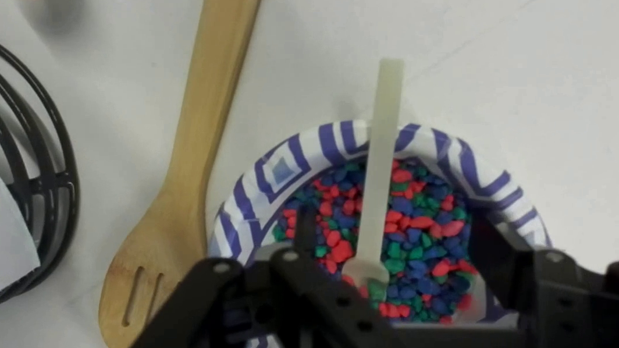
Between the spot at [392, 283] and the pale spoon at [379, 167], the lens is nearest to the pale spoon at [379, 167].
Ranking the spot at [287, 269] and the paper bowl at [304, 155] by depth, the farther comes out as the paper bowl at [304, 155].
The real-world distance between the spot at [331, 134] and the pale spoon at [379, 167] is approximately 2.3 cm.
Measured from the camera, the closer of the spot at [178, 78] and the spot at [331, 134] is the spot at [331, 134].
